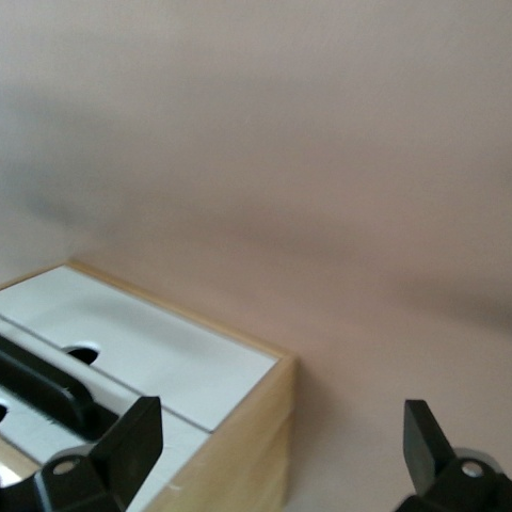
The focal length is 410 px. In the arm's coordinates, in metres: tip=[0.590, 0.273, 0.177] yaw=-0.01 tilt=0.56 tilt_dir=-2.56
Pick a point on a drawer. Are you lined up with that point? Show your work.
Drawer: at (154, 351)
Spot straight below the gripper: (406, 252)
Gap right in the image ~ -0.215 m
Gap up in the image ~ -0.116 m
Image right, in the arm's axes = (cos(yaw), sin(yaw)) = (cos(-0.01), sin(-0.01)) = (1.000, -0.010)
Image up, in the arm's axes = (-sin(yaw), cos(yaw)) = (0.010, 1.000)
Move = gap right * image right + gap up * image up = -0.215 * (1.000, -0.010) + (-0.116) * (0.010, 1.000) = (-0.216, -0.114) m
Goal = tip + move = (0.590, 0.273) + (-0.216, -0.114) = (0.374, 0.159) m
Distance to move = sqrt((-0.216)**2 + (-0.114)**2) = 0.244 m
Lined up (within 0.02 m)? 0.244 >= 0.02, so no
